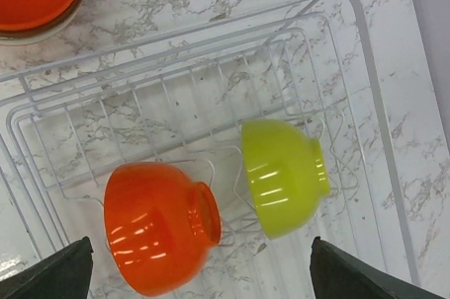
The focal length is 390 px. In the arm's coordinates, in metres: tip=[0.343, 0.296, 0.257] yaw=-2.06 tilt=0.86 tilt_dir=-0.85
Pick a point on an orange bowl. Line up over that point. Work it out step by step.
Orange bowl: at (157, 226)
Going straight down, the gripper lands at: (129, 214)
Error right in the image ~ 0.019 m
Error up in the image ~ -0.009 m
Image right, in the arm's axes = (cos(yaw), sin(yaw)) = (cos(-2.06), sin(-2.06)) = (-0.470, -0.883)
Image up, in the arm's axes = (-sin(yaw), cos(yaw)) = (0.883, -0.470)
Move = error right * image right + error up * image up = 0.019 * (-0.470, -0.883) + (-0.009) * (0.883, -0.470) = (-0.017, -0.013) m
New position = tip + move = (0.343, 0.296) + (-0.017, -0.013) = (0.326, 0.283) m
Distance to move = sqrt((-0.017)**2 + (-0.013)**2) = 0.021 m
Lined up to begin with (within 0.02 m)? 0.021 >= 0.02, so no
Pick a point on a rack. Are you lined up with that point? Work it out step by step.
Rack: at (19, 127)
Going straight down, the gripper lands at: (129, 214)
Error right in the image ~ -0.074 m
Error up in the image ~ 0.068 m
Image right, in the arm's axes = (cos(yaw), sin(yaw)) = (cos(-2.06), sin(-2.06)) = (-0.470, -0.883)
Image up, in the arm's axes = (-sin(yaw), cos(yaw)) = (0.883, -0.470)
Move = error right * image right + error up * image up = -0.074 * (-0.470, -0.883) + 0.068 * (0.883, -0.470) = (0.095, 0.033) m
New position = tip + move = (0.343, 0.296) + (0.095, 0.033) = (0.438, 0.329) m
Distance to move = sqrt(0.095**2 + 0.033**2) = 0.101 m
Lined up (within 0.02 m)? 0.101 >= 0.02, so no
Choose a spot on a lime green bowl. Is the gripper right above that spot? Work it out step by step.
Lime green bowl: at (286, 175)
Going straight down, the gripper lands at: (129, 214)
Error right in the image ~ 0.128 m
Error up in the image ~ 0.026 m
Image right, in the arm's axes = (cos(yaw), sin(yaw)) = (cos(-2.06), sin(-2.06)) = (-0.470, -0.883)
Image up, in the arm's axes = (-sin(yaw), cos(yaw)) = (0.883, -0.470)
Move = error right * image right + error up * image up = 0.128 * (-0.470, -0.883) + 0.026 * (0.883, -0.470) = (-0.037, -0.125) m
New position = tip + move = (0.343, 0.296) + (-0.037, -0.125) = (0.306, 0.171) m
Distance to move = sqrt((-0.037)**2 + (-0.125)**2) = 0.130 m
Lined up (within 0.02 m)? 0.130 >= 0.02, so no
